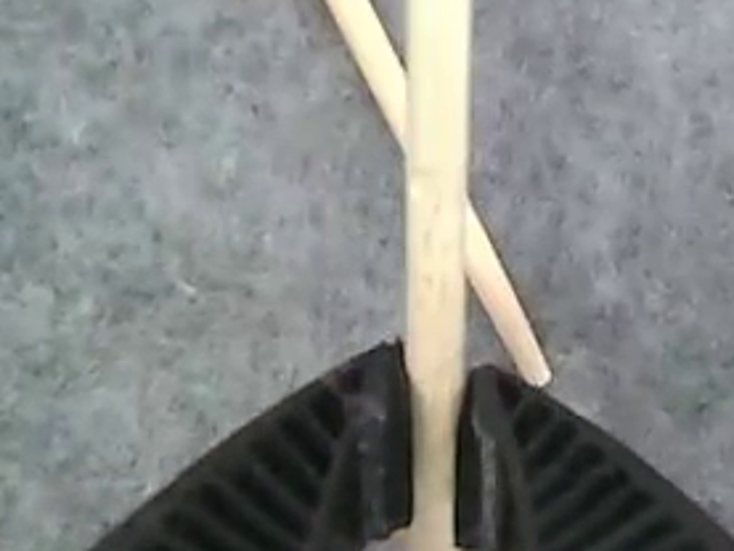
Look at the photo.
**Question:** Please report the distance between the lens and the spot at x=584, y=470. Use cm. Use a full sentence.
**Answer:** The z-distance from the camera to the spot at x=584, y=470 is 11.4 centimetres.

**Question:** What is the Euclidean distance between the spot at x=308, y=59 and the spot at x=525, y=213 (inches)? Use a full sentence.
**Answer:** The spot at x=308, y=59 and the spot at x=525, y=213 are 1.7 inches apart.

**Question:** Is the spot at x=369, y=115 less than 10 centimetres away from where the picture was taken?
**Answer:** no

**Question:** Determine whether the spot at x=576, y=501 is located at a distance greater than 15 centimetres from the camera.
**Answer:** no

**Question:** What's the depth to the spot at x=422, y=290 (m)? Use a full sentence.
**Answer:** The distance from the camera to the spot at x=422, y=290 is 0.128 metres.

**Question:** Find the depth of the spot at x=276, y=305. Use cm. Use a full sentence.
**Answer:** In this image, the depth of the spot at x=276, y=305 is roughly 18.0 centimetres.

